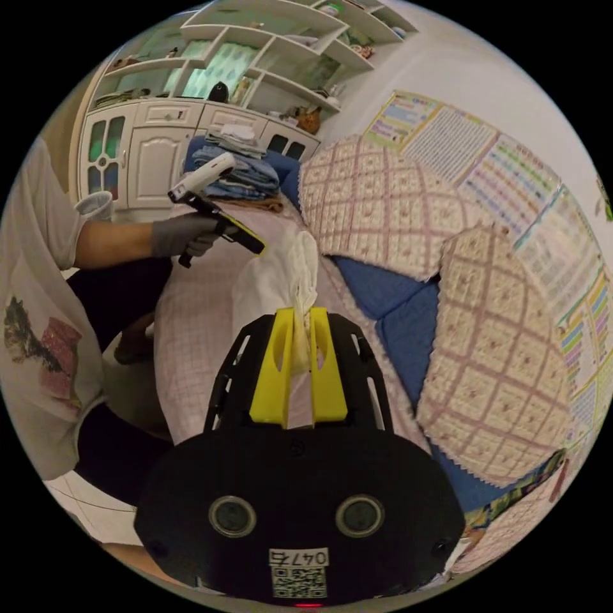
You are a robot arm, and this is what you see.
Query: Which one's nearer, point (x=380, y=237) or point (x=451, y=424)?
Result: Point (x=451, y=424).
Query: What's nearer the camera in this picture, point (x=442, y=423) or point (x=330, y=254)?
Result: Point (x=442, y=423).
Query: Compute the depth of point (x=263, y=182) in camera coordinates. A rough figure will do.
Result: 71 centimetres.
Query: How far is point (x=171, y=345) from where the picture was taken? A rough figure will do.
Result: 33 centimetres.
